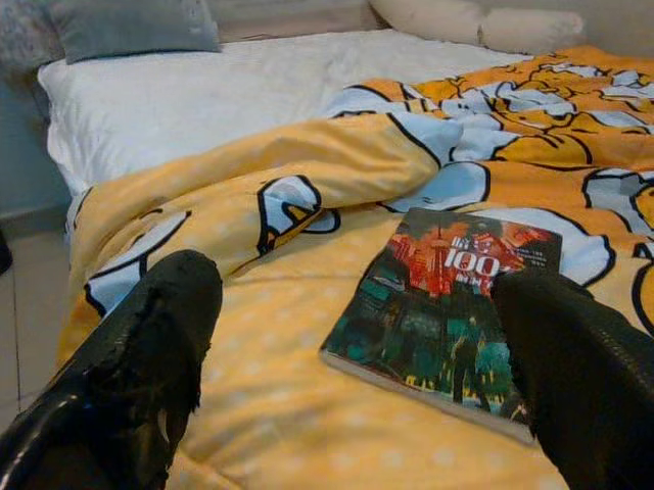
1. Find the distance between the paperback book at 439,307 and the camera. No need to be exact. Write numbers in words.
Twenty-eight centimetres.
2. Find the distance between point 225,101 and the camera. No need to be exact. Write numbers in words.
Seventy-six centimetres.
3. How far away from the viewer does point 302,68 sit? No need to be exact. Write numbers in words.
Ninety-six centimetres.
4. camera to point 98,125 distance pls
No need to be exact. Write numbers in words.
Seventy-one centimetres.
